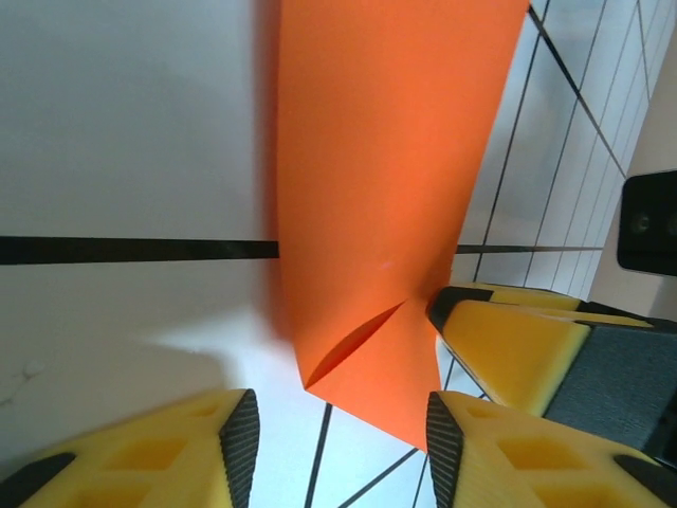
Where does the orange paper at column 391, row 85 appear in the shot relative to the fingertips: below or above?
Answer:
above
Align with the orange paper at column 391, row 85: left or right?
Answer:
right
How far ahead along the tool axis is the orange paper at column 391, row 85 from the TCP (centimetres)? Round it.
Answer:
4 cm
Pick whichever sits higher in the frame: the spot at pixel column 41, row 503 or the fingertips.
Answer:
the fingertips
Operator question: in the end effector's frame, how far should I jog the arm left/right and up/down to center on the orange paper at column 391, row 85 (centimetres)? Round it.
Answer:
right 1 cm; up 6 cm
